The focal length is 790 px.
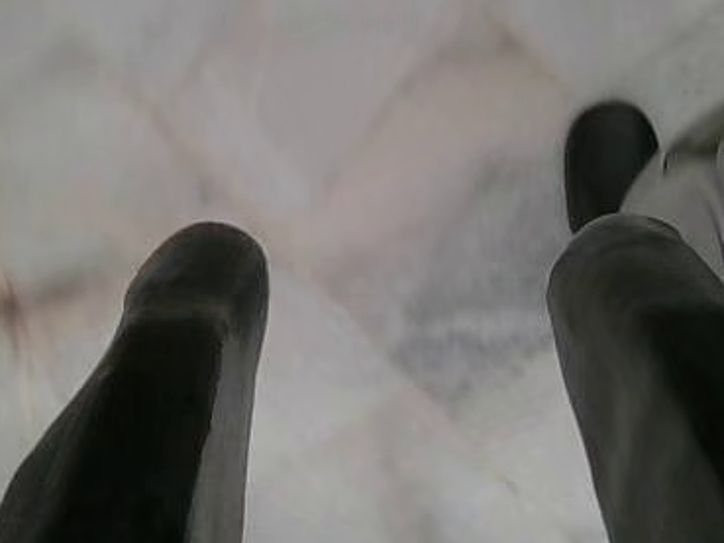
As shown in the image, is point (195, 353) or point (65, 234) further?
point (65, 234)

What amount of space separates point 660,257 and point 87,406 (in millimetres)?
61

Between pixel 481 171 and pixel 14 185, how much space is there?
1.293 feet

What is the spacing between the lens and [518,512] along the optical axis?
64.5 centimetres

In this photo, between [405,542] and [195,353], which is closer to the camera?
[195,353]

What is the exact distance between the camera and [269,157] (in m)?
0.628

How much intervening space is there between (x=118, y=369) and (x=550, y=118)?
0.562m

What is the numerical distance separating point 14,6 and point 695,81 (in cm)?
52.4

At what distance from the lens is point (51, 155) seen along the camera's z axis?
2.158ft

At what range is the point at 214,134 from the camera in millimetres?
632

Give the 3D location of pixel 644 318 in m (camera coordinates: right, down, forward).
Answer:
(0.028, 0.005, 0.078)

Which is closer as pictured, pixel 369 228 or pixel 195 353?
pixel 195 353

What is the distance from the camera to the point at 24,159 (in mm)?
662

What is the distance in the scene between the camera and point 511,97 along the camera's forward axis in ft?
1.951

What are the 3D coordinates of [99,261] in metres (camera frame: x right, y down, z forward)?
(-0.222, -0.008, 0.668)

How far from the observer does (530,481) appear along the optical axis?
2.095 feet

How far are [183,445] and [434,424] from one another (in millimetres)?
594

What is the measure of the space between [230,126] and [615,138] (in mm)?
295

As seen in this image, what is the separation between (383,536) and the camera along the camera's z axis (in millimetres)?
667

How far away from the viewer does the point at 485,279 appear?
0.617 metres

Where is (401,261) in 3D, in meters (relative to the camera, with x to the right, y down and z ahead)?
(0.031, -0.008, 0.625)
